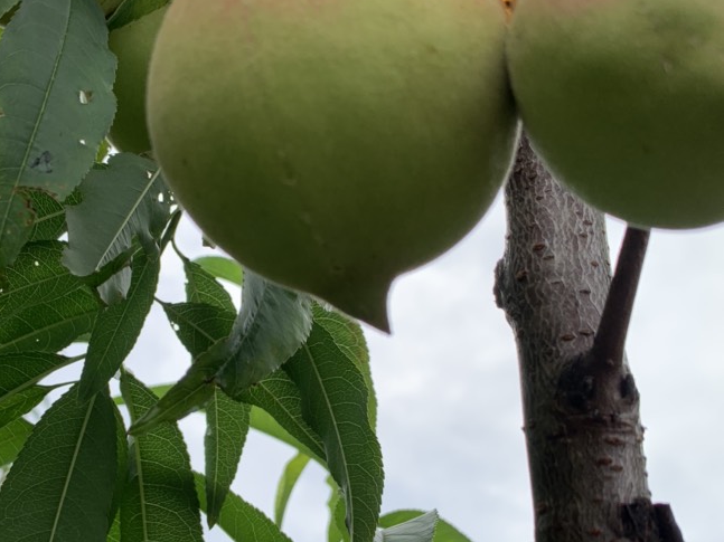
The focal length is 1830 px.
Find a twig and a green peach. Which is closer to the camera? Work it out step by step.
Twig: at (618, 306), depth: about 38.4 cm
Green peach: at (336, 96), depth: about 31.8 cm
Compare the depths: 31.8 < 38.4
Answer: green peach
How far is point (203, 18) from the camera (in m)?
0.33
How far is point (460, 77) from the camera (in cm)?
32.9
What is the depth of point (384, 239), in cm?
33.1
